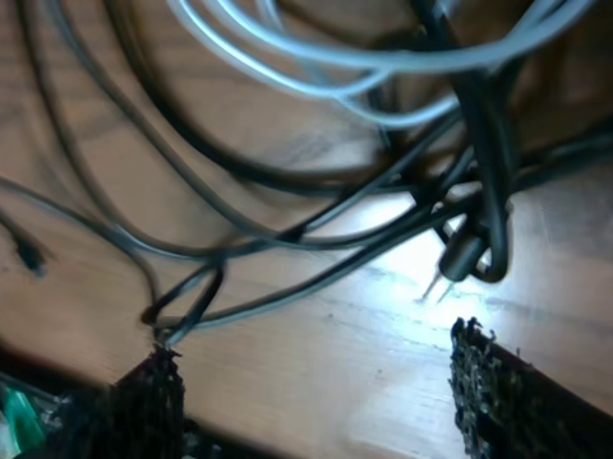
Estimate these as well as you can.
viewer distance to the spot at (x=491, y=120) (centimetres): 8.5
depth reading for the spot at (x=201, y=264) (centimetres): 19.5
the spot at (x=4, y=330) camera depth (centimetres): 33.1
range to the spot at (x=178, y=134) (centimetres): 16.5
